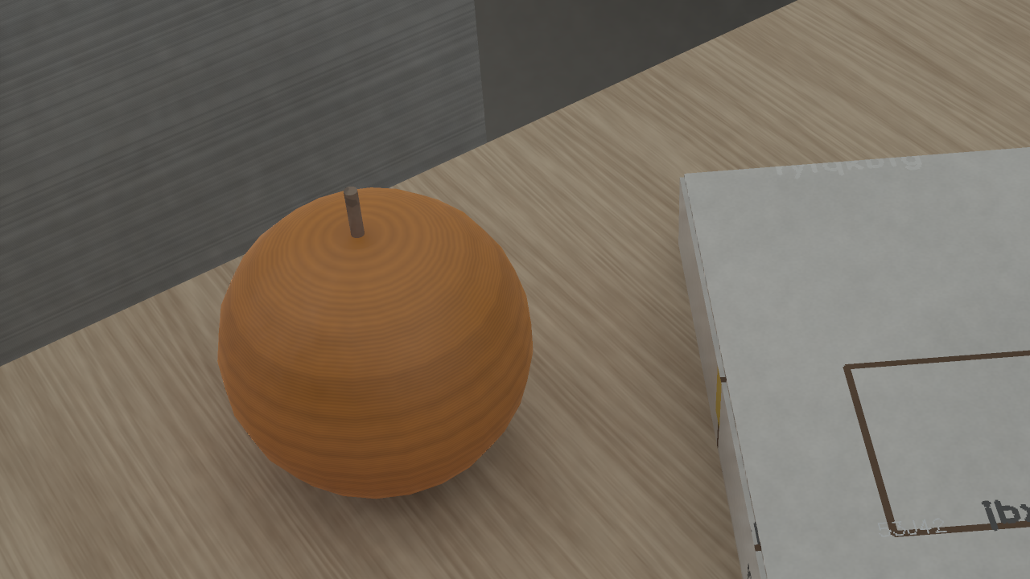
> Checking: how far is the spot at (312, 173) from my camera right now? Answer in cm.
Looks like 75 cm.
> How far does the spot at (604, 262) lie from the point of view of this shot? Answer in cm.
About 35 cm.
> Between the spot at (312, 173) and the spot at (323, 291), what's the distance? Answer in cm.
Approximately 48 cm.
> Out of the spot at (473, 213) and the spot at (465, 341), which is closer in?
The spot at (465, 341) is in front.
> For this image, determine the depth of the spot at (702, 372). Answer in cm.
Roughly 32 cm.
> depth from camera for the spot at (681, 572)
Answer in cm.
Looks like 29 cm.
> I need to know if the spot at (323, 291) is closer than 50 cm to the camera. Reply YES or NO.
YES.
